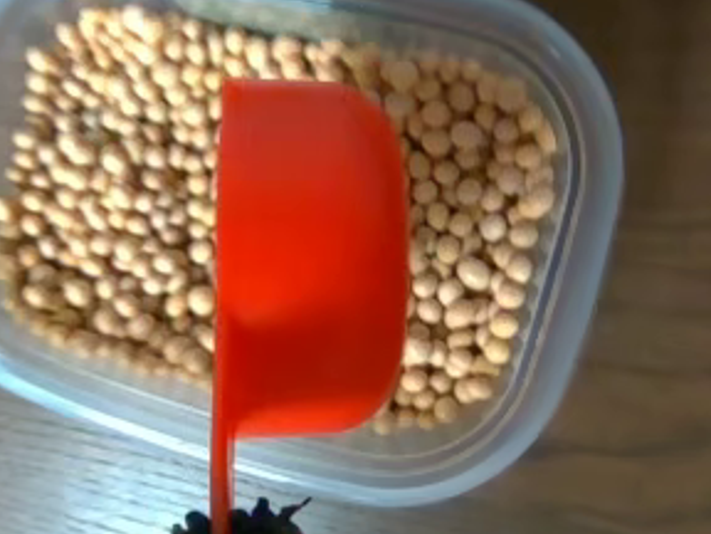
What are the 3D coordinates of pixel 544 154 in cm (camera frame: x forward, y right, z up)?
(19.2, 4.1, 2.5)

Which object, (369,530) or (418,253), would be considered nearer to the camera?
(418,253)

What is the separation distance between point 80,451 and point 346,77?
16.0 cm

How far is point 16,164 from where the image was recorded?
0.206 meters

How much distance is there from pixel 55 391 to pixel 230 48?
9.7cm

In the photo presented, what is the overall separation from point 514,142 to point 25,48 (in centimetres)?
12.3

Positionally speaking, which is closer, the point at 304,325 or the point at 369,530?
the point at 304,325

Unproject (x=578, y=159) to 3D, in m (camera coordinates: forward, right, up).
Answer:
(0.179, 0.045, 0.022)

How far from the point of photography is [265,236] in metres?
0.108

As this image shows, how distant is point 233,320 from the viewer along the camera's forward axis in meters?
0.104

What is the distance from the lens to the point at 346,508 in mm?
260

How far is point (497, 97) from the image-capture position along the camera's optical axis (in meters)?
0.193

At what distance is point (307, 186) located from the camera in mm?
112

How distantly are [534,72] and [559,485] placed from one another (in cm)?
13.1

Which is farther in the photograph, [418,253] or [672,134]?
[672,134]

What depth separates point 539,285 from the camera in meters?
0.187

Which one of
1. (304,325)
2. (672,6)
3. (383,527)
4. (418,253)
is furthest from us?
(383,527)

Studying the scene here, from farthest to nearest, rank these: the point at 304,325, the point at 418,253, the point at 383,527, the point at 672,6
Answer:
the point at 383,527 → the point at 672,6 → the point at 418,253 → the point at 304,325

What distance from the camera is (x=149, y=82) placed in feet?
0.678

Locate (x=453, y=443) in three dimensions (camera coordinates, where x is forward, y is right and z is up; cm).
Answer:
(18.9, 2.2, -4.1)

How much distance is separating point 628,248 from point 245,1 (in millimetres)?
129

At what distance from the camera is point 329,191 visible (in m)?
0.113

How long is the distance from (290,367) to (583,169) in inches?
3.74
